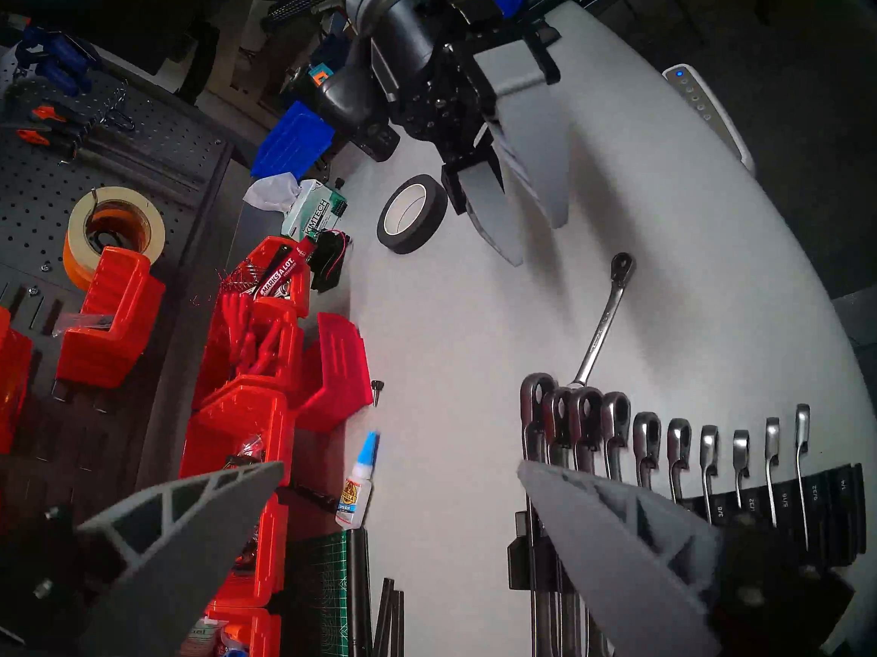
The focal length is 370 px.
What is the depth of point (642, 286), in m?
0.27
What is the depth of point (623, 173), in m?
0.30
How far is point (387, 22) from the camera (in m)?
0.18
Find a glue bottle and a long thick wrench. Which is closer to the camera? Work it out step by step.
Glue bottle: at (353, 502), depth ≈ 39.7 cm
Long thick wrench: at (538, 385), depth ≈ 28.0 cm
Compare the depths: 28.0 < 39.7
Closer to the camera: long thick wrench
